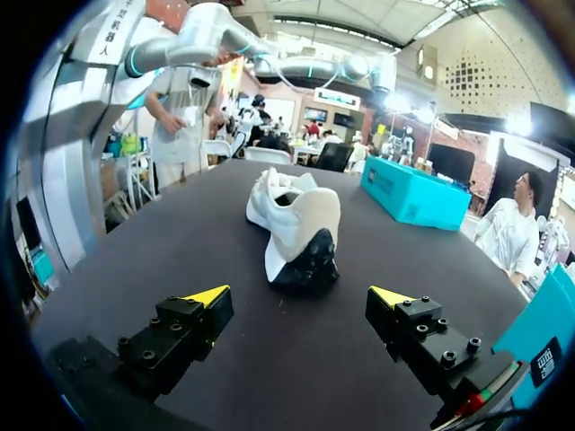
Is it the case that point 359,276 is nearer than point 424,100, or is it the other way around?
point 359,276

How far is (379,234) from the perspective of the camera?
1.281 feet

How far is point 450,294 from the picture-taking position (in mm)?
225

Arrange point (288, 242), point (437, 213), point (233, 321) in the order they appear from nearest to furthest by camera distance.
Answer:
point (233, 321) < point (288, 242) < point (437, 213)

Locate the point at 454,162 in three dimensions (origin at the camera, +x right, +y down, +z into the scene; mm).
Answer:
(4967, -1890, 4360)

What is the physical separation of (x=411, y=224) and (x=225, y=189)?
54.6 centimetres

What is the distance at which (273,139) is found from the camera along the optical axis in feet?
5.103

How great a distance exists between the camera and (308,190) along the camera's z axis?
0.187m

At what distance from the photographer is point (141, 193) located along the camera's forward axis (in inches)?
58.96

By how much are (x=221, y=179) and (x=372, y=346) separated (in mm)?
621

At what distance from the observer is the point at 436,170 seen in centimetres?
482.8

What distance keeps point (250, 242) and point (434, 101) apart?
7349 millimetres

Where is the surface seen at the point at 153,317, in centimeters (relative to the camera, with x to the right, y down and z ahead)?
(-15.4, 10.2, 13.4)

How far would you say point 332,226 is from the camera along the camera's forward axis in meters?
0.196

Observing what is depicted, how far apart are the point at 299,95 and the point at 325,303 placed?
677.7 centimetres

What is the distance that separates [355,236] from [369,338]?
0.228 metres

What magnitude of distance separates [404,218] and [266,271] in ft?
1.374

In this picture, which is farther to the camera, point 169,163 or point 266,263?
point 169,163

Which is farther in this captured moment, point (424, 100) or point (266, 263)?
point (424, 100)

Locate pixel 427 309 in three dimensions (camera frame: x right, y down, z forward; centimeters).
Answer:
(5.5, 3.9, 6.2)

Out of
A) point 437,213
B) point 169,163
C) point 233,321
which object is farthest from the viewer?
point 169,163

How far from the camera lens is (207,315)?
0.078 m

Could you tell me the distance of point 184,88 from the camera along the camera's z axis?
2.414 feet
